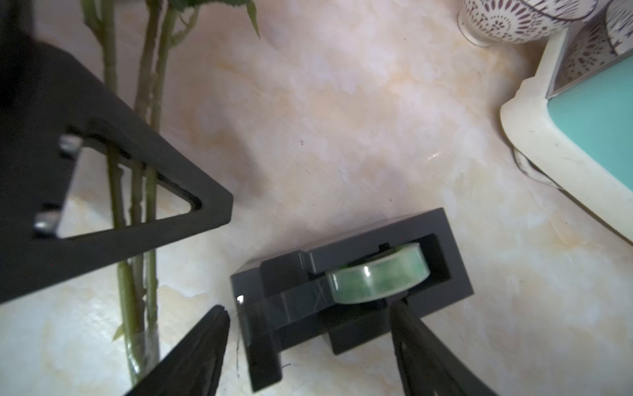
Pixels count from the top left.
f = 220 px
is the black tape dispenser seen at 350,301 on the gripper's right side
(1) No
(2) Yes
(2)
